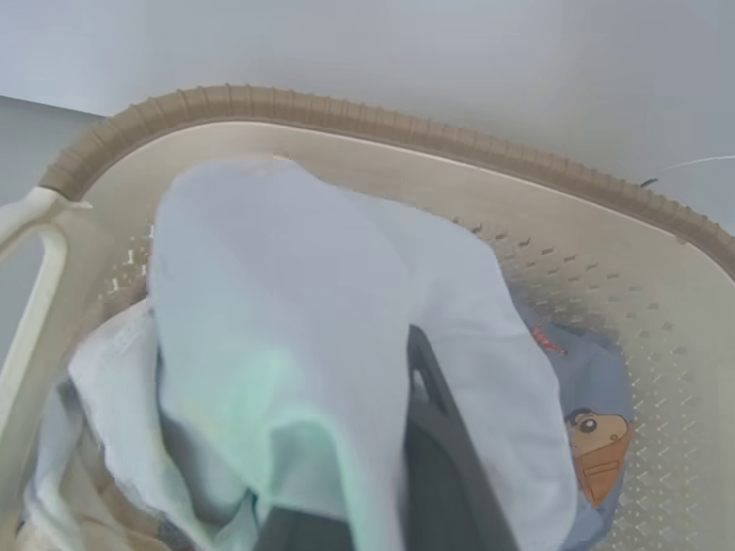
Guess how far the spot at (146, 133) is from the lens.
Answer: about 16.1 cm
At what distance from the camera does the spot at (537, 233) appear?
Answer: about 22.0 cm
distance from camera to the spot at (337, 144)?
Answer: about 18.3 cm
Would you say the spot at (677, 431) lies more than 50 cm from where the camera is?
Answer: no
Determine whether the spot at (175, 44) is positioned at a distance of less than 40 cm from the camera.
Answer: yes
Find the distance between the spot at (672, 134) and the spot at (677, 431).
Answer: about 14.2 cm
